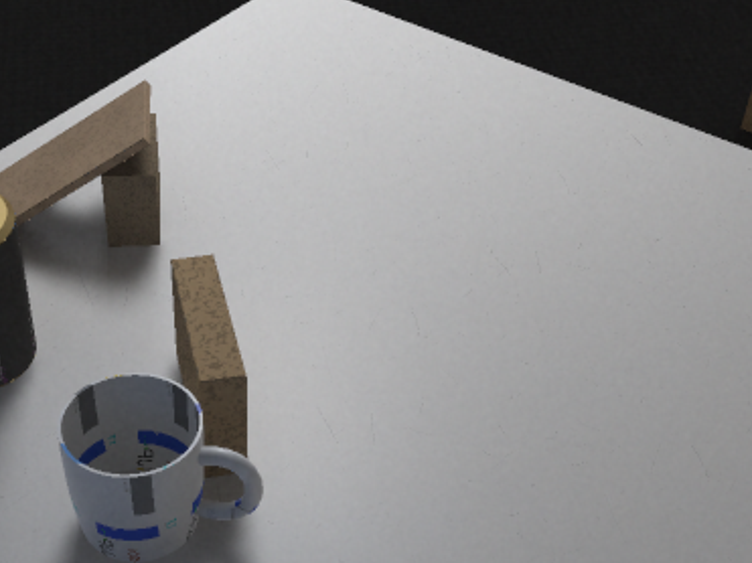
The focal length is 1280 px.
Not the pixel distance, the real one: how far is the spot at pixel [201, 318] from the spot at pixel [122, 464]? 4 in
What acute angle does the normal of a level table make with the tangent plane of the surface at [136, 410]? 2 deg
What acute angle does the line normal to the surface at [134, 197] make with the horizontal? 0 deg
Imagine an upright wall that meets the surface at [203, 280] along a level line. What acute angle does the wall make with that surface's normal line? 0 deg
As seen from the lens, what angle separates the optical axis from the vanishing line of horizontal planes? 40 deg
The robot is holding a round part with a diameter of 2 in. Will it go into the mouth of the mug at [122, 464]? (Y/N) Y
